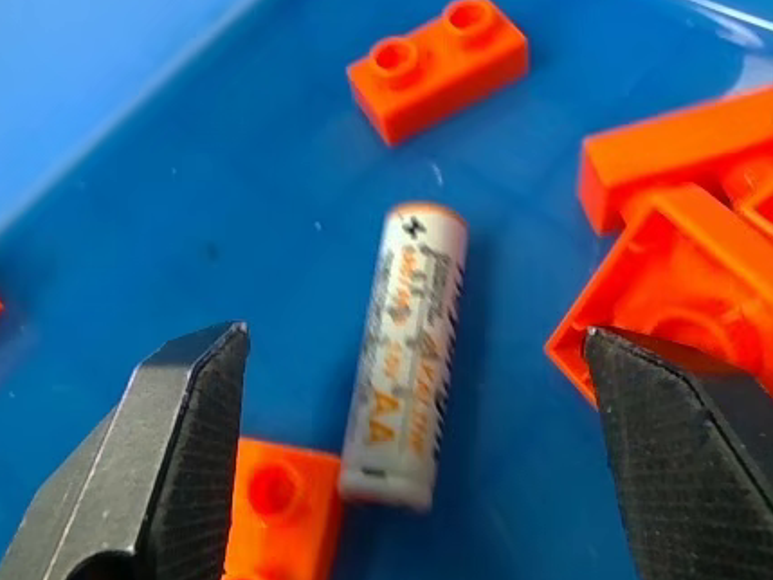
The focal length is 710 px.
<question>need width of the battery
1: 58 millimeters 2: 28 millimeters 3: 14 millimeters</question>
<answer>3</answer>
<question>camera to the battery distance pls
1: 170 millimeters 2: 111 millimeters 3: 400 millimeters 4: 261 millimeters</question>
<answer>2</answer>
